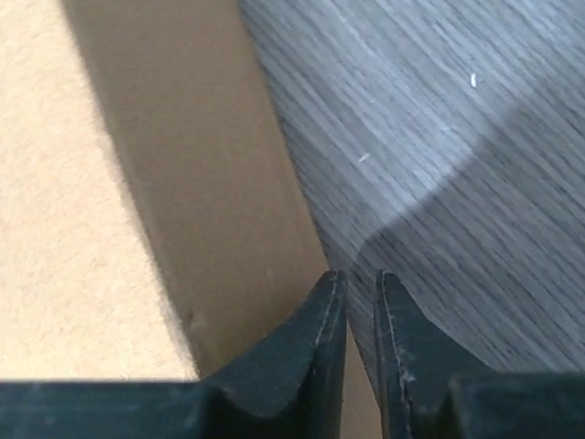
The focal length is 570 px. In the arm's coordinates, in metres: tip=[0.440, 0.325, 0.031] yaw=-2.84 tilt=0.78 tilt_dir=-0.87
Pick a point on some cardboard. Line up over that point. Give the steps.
Cardboard: at (88, 88)
Spot straight below the gripper: (372, 266)
Offset right in the picture ≈ -0.036 m
Offset up in the picture ≈ 0.048 m
Picture right, in the arm's axes = (cos(yaw), sin(yaw)) = (cos(-2.84), sin(-2.84)) = (-0.955, -0.297)
Picture up, in the arm's axes = (-sin(yaw), cos(yaw)) = (0.297, -0.955)
Move = offset right * picture right + offset up * picture up = -0.036 * (-0.955, -0.297) + 0.048 * (0.297, -0.955) = (0.049, -0.035) m
New position = tip + move = (0.440, 0.325) + (0.049, -0.035) = (0.489, 0.290) m
Distance to move = sqrt(0.049^2 + (-0.035)^2) = 0.060 m
Lined up to begin with (within 0.02 m)? 0.060 >= 0.02, so no
